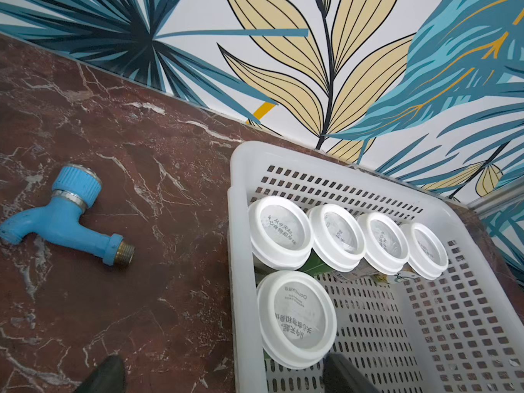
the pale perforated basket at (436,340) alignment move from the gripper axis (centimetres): right 27.8, down 19.8
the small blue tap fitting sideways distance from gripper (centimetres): left 15.0
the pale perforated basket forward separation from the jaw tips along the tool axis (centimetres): 17.1
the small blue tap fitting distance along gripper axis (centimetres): 13.7
